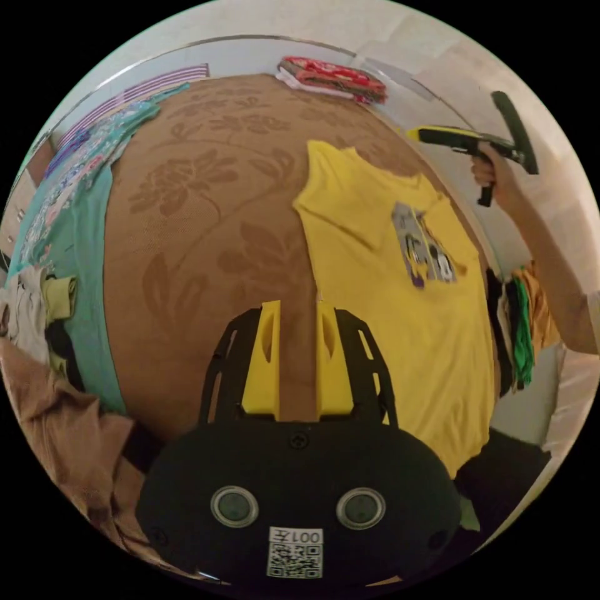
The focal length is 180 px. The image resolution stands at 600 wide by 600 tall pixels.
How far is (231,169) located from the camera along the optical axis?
249 millimetres

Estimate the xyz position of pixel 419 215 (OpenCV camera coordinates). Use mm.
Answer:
(274, -210, 326)

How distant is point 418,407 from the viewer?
0.226m

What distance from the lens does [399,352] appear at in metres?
0.237

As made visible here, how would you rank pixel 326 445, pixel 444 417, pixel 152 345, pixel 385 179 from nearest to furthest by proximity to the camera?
pixel 326 445
pixel 152 345
pixel 444 417
pixel 385 179

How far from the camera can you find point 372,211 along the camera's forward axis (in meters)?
0.286

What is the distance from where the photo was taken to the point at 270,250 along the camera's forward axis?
0.230 meters

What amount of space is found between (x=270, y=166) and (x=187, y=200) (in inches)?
6.42

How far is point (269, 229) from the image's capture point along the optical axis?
0.237 m

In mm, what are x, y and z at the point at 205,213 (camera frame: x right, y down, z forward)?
(-146, -140, 222)

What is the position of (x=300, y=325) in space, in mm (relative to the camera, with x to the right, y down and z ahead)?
(-3, 25, 217)

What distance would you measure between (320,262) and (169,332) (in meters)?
0.220

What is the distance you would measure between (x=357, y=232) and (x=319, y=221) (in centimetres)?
6.6

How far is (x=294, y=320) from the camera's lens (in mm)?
217

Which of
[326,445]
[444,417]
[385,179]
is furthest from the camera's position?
[385,179]

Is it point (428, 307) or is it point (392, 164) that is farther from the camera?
point (392, 164)

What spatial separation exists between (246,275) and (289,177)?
206mm

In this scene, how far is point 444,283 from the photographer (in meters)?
0.293

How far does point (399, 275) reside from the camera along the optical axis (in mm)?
264

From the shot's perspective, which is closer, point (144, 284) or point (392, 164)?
point (144, 284)

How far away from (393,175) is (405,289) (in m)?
0.327

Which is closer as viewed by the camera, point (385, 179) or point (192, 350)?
point (192, 350)

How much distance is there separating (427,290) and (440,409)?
228 millimetres
